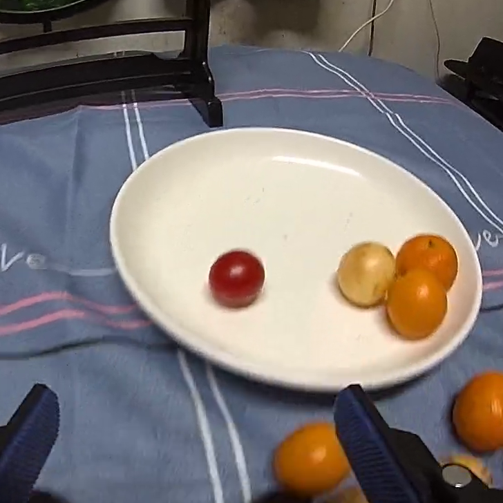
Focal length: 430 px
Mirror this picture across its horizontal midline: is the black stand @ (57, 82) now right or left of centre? Left.
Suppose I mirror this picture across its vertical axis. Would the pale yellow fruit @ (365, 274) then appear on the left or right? Left.
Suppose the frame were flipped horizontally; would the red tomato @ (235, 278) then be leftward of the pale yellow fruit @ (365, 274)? No.
